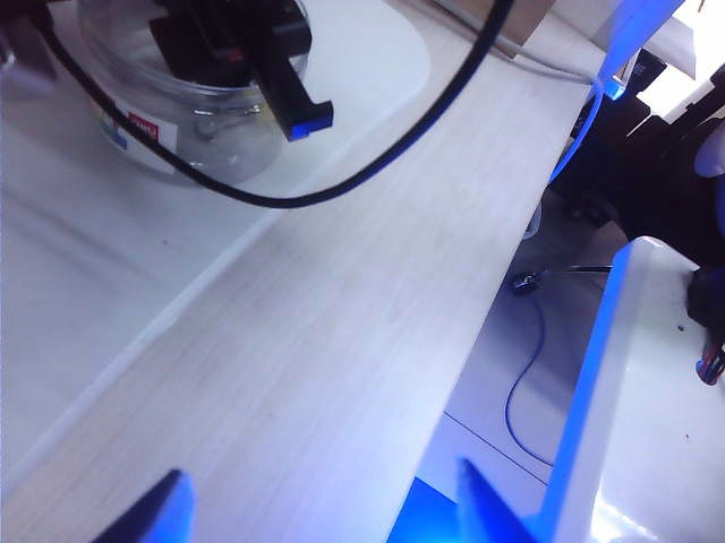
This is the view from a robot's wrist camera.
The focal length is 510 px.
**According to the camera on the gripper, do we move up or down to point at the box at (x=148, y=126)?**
up

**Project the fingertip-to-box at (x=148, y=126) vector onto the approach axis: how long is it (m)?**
0.166

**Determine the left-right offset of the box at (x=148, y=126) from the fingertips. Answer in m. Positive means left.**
+0.091

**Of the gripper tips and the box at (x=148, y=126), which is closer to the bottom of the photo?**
the gripper tips

